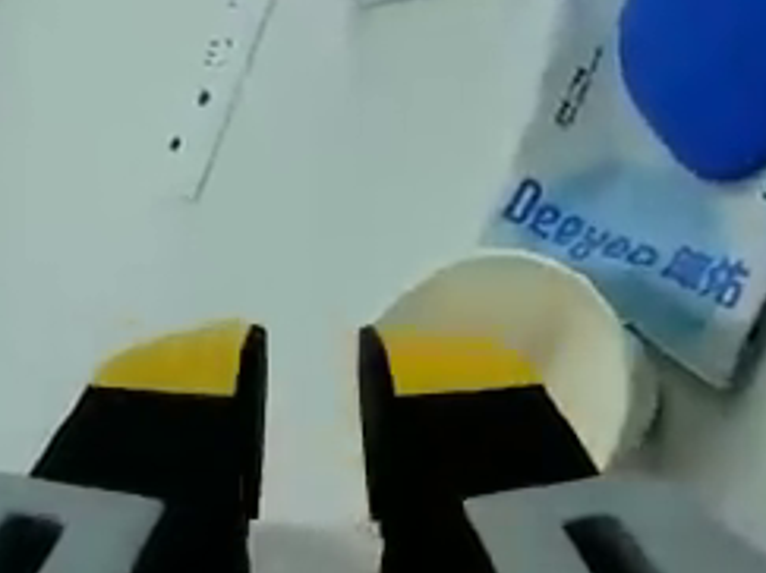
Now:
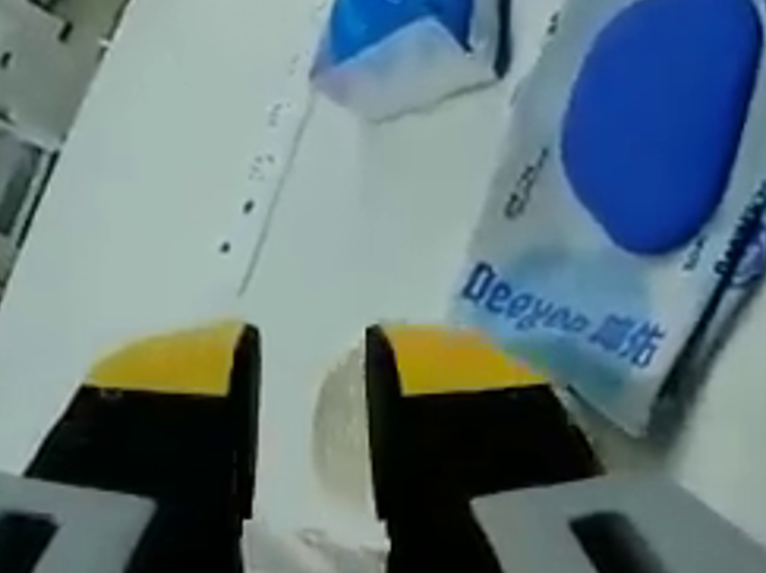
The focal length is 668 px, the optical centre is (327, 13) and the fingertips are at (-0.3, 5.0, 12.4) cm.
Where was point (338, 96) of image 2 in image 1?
out of view
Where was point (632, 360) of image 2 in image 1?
[715, 299]
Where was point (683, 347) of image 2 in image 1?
out of view
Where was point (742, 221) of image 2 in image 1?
out of view
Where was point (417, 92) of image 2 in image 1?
out of view
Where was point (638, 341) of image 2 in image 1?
[719, 278]
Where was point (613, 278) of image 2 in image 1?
[678, 204]
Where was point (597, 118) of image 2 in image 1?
[657, 21]
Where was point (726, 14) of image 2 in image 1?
out of view
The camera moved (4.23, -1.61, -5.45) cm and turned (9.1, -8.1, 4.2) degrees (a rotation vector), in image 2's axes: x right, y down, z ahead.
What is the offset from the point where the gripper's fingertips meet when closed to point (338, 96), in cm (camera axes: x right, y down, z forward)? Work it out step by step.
Match in image 1: out of view, so can't triangulate
Depth ~ 39.0 cm
Right of the camera = (x - centre x) * depth / focal length = (338 - 327) * 39.0 / 668 = 0.6 cm
Down from the camera = (y - centre y) * depth / focal length = (96 - 13) * 39.0 / 668 = 4.8 cm
Offset = (right, down, depth) - fingertips = (0.6, 4.8, 39.0) - (-0.3, 5.0, 12.4) = (0.9, -0.2, 26.6) cm
Between the fingers? no
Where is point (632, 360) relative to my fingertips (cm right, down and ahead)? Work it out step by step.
Match in image 1: (715, 299)
Lens distortion: too large to triangulate
Depth ~ 18.6 cm
Right of the camera ~ 10.3 cm
Down from the camera ~ 11.7 cm
Offset = (right, down, depth) - fingertips = (10.3, 11.7, 18.6) - (-0.3, 5.0, 12.4) = (10.6, 6.7, 6.2) cm
Between the fingers? no
